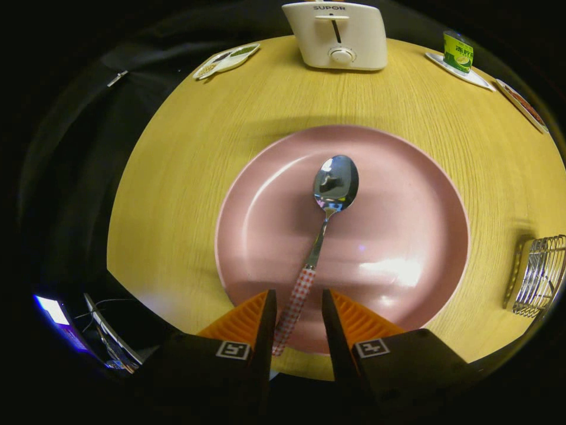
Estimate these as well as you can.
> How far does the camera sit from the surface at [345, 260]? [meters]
Looks like 0.138 meters.
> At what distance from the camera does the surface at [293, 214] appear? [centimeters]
16.0 centimeters or so.
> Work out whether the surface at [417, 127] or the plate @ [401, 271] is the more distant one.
Probably the surface at [417, 127].
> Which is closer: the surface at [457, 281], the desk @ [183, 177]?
the surface at [457, 281]
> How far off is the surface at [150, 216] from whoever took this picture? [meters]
The camera is 0.232 meters from the surface at [150, 216].
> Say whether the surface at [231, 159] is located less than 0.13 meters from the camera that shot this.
no
